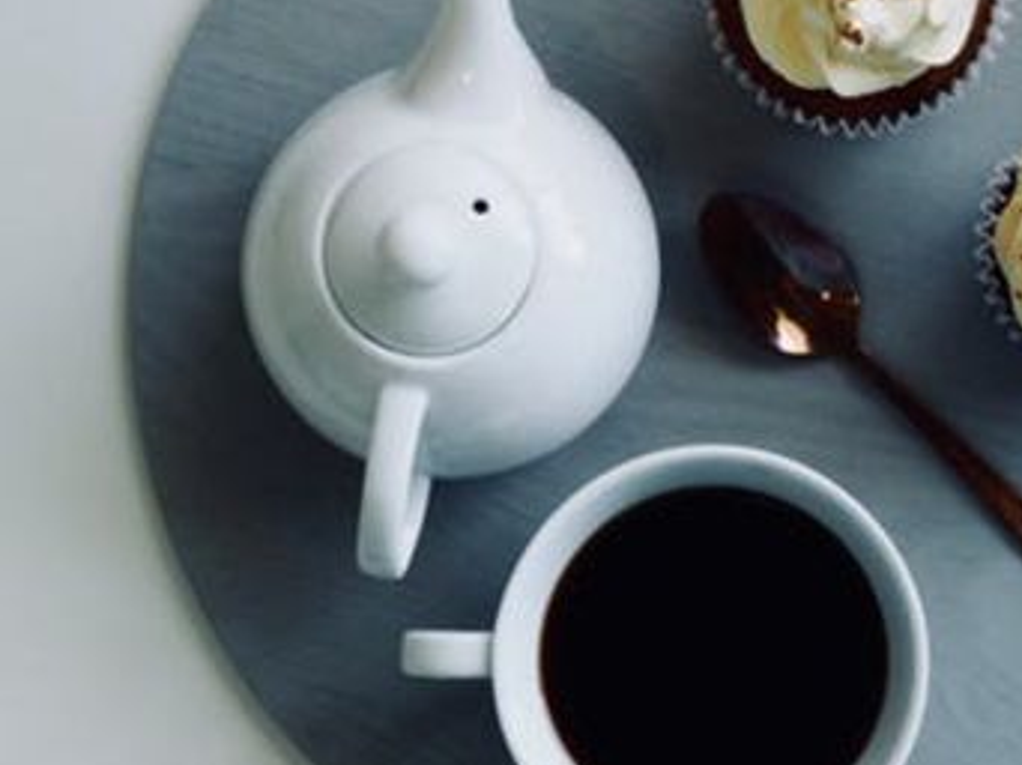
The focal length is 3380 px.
1. What would you say the width of the teapot lid is? (in cm)
4.5
2. closest to cam between the white paper cupcake liner @ 1002,201 and the teapot lid?
teapot lid
